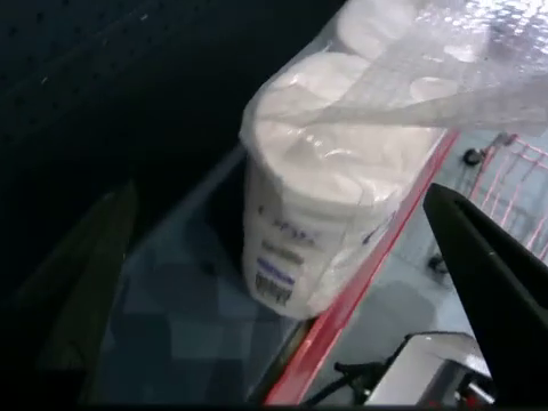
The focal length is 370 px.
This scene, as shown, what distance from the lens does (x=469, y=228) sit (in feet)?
0.32

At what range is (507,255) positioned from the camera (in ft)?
0.30

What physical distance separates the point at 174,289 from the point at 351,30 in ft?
0.67

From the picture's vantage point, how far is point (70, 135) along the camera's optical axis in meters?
0.35

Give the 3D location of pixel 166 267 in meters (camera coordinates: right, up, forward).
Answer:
(-0.082, -0.048, 0.281)

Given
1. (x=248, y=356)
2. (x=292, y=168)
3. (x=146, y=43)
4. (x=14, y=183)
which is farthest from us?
(x=146, y=43)

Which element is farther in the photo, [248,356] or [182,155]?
[182,155]

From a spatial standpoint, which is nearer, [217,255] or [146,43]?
[217,255]

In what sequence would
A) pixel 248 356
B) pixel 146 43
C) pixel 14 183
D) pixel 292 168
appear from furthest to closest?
pixel 146 43, pixel 14 183, pixel 248 356, pixel 292 168

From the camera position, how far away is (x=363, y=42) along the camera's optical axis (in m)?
0.18

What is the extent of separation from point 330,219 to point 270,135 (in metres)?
0.04

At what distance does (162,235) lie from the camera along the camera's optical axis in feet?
0.97

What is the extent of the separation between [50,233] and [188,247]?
0.12 meters

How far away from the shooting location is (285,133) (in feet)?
0.49

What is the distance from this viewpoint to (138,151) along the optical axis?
1.132 feet

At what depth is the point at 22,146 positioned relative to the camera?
0.34 m

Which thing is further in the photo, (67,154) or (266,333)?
(67,154)

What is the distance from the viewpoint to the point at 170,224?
29.9cm

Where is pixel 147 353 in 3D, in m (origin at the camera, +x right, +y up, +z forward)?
(-0.086, -0.101, 0.249)

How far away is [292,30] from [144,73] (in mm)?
180

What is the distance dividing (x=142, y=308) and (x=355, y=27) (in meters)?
0.23

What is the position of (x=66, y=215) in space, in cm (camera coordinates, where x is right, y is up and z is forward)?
(-17.6, -0.8, 30.9)

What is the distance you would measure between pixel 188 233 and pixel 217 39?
0.25 m
